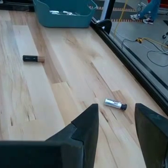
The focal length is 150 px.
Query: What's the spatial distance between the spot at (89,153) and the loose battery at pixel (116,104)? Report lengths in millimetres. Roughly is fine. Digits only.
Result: 257
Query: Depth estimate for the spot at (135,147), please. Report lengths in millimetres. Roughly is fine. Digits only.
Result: 263
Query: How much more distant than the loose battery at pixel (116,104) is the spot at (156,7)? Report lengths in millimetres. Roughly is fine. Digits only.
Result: 2734
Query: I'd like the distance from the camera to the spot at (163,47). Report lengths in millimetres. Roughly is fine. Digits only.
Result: 2589
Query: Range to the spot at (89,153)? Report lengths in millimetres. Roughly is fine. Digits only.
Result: 73
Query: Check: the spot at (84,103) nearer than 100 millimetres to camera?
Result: no
